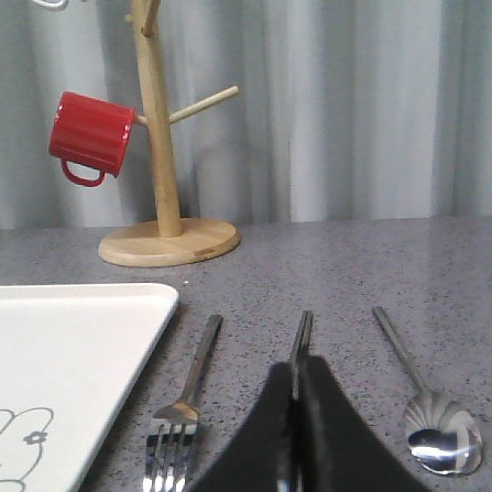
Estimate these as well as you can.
gap fingertips the spoon handle at column 406, row 358 (millimeters) ... 244
